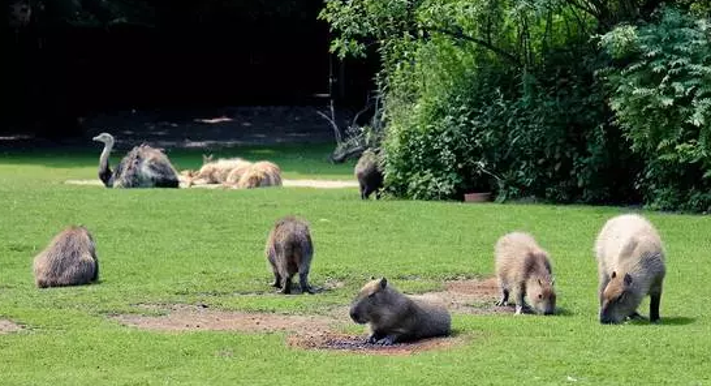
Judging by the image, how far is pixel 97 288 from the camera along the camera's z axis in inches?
532

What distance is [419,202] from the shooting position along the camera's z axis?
22.1 m

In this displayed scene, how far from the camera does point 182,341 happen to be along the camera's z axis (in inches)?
417

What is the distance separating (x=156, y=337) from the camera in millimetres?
10766

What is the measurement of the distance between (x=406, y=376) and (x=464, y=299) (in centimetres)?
381

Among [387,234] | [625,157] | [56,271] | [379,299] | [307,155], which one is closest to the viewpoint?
[379,299]

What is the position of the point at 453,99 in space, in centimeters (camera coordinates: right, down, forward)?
(163, -155, 2362)

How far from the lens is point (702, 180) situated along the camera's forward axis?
20.3m

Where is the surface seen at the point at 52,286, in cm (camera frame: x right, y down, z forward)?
(-290, 89, 1369)

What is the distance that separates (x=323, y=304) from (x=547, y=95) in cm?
1085

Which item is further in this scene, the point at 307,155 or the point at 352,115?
the point at 352,115

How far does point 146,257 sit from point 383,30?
9141 millimetres

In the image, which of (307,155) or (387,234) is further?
(307,155)

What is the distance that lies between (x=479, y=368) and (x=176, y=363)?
210cm

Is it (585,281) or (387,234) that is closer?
(585,281)

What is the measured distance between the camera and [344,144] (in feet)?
108

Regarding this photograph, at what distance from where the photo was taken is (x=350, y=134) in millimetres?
34385

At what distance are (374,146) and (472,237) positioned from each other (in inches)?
385

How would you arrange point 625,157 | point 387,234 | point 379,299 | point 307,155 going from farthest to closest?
point 307,155 > point 625,157 > point 387,234 > point 379,299

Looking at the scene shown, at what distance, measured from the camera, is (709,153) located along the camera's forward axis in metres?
19.5

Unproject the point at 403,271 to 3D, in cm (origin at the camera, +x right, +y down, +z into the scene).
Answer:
(49, 81, 1458)

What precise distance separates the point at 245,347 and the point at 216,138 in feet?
100

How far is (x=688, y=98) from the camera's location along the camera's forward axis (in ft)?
65.8
